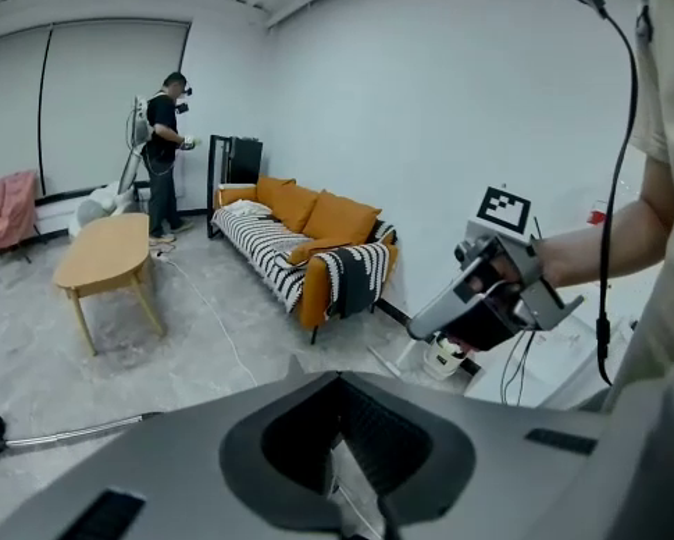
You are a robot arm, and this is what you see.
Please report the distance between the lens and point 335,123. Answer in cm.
Approximately 152.1cm.
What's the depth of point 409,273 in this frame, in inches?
Looks like 53.6in.
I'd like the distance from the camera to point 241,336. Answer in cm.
Roughly 110.3cm.
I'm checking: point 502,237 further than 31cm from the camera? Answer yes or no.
No
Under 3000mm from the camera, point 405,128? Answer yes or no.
Yes
